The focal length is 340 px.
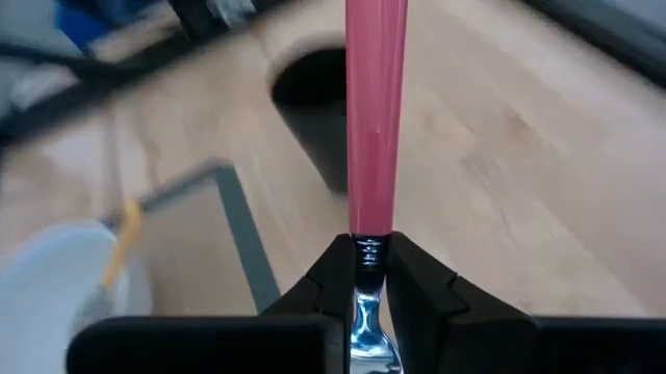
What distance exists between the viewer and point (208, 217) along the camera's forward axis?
0.360 meters

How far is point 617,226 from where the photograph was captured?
0.264 meters

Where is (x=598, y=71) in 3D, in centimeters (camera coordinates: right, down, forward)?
(26.7, -11.9, 33.7)

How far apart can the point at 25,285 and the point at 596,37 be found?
1.986ft

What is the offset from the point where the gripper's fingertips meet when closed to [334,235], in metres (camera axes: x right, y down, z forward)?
(-0.010, 0.025, 0.207)

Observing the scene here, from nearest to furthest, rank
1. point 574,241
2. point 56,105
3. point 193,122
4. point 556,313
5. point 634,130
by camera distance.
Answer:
point 556,313, point 574,241, point 634,130, point 193,122, point 56,105

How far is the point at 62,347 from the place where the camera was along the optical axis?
0.311 m

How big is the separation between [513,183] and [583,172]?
5.7cm

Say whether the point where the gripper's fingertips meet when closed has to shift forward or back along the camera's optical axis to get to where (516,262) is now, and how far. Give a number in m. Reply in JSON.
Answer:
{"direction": "forward", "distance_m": 0.159}

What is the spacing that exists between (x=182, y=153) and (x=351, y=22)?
0.381 m

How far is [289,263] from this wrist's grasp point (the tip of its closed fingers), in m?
0.216

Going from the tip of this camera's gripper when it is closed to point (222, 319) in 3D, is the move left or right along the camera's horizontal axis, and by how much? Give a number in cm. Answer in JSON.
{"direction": "left", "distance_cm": 2.2}

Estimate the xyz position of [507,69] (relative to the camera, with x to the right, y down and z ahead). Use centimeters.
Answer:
(18.9, -13.1, 36.6)

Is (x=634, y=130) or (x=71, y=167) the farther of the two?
(x=71, y=167)

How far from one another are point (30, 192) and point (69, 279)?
0.694ft

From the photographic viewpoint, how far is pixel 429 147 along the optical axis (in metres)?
0.340

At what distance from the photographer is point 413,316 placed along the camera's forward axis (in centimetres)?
7.3

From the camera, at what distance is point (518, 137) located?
32.2 centimetres

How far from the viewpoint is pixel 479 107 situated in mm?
350

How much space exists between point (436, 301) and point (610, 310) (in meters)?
0.259

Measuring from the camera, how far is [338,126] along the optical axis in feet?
0.761

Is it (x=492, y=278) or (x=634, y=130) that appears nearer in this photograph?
(x=492, y=278)

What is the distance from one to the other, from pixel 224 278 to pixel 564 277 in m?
0.288

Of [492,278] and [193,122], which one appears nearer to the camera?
[492,278]

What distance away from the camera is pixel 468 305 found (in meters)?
0.061

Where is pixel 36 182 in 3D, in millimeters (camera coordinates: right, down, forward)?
(-403, -10, 454)

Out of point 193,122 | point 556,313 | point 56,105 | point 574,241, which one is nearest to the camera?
point 556,313
